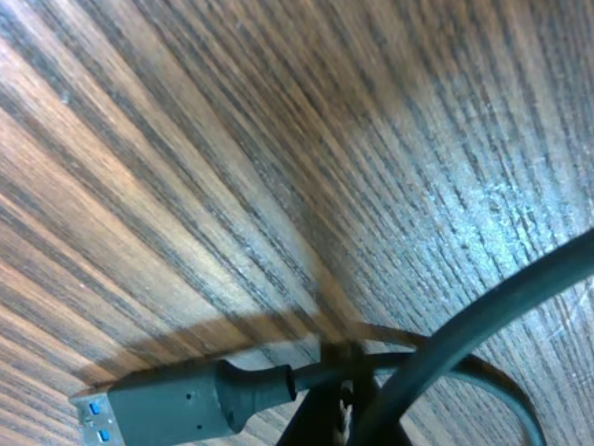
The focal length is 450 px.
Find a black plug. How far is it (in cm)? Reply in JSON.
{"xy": [187, 402], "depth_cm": 8.7}
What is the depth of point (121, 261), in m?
0.072
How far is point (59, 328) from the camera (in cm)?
8.3
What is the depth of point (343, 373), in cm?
8.9
